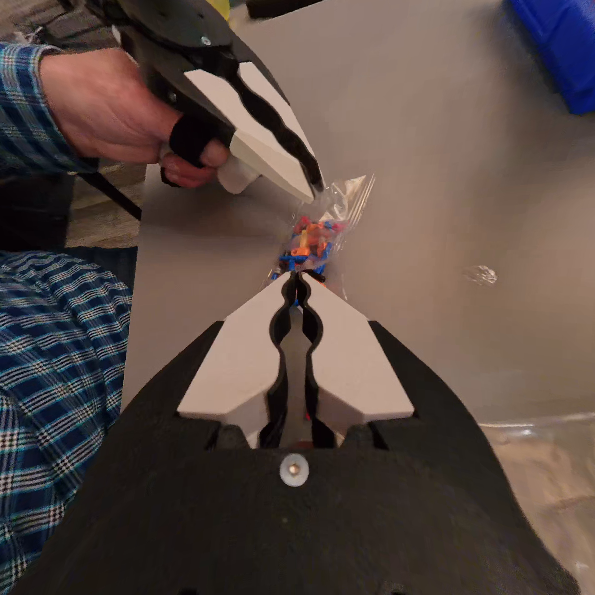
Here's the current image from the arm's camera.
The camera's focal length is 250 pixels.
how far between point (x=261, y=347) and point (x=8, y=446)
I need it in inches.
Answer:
Just about 6.0 inches.
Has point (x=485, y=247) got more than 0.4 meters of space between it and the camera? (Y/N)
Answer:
N
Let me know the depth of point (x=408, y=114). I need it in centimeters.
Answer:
Looks like 24.4 centimeters.
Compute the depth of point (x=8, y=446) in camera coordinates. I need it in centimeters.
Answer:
Roughly 12.6 centimeters from the viewpoint.
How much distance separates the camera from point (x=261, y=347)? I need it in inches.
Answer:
Somewhere near 3.3 inches.
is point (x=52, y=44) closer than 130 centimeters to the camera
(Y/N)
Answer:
N
